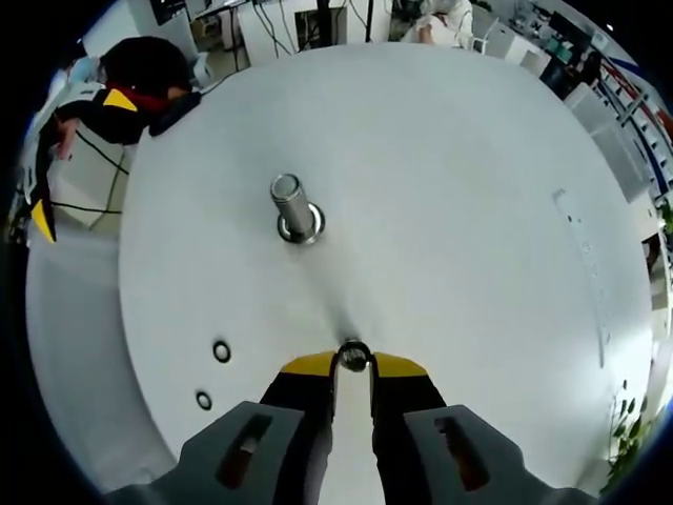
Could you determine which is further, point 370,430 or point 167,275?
point 167,275

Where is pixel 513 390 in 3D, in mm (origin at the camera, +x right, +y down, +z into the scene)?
(163, 129, 138)

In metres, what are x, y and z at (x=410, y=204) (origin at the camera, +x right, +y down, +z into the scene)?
(0.059, -0.046, 0.189)

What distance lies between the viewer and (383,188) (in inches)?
7.62

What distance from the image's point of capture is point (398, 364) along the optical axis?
0.296 feet

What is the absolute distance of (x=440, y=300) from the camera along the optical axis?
0.544 ft

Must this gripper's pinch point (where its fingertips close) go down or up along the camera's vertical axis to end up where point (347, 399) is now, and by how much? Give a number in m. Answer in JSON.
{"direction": "down", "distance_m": 0.046}

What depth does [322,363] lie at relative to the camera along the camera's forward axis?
3.55 inches

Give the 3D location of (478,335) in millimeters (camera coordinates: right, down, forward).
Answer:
(114, 66, 157)

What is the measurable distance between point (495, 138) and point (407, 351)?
292 mm

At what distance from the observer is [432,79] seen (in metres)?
0.259

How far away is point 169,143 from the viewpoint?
22.6cm

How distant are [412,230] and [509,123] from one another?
0.289 m

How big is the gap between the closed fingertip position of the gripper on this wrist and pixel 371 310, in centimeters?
4.7

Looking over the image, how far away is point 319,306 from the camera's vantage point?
16.5cm

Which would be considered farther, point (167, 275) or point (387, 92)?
point (387, 92)

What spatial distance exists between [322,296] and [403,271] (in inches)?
2.60

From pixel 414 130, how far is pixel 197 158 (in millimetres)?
263

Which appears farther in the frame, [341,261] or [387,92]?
[387,92]

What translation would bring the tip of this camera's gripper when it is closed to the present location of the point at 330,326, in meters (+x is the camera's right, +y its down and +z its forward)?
(-0.014, -0.010, 0.036)

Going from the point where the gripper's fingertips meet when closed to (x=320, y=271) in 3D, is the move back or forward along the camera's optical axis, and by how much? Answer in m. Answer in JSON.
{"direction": "forward", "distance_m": 0.047}

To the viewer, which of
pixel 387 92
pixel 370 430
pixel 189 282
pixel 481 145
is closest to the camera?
pixel 370 430

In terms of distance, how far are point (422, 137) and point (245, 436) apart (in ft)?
0.909

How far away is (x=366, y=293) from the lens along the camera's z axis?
0.168 m

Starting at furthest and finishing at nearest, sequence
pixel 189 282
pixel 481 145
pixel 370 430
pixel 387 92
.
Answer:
pixel 387 92 > pixel 481 145 > pixel 189 282 > pixel 370 430

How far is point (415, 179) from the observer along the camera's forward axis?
0.197 m

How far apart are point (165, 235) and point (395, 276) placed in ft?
0.779
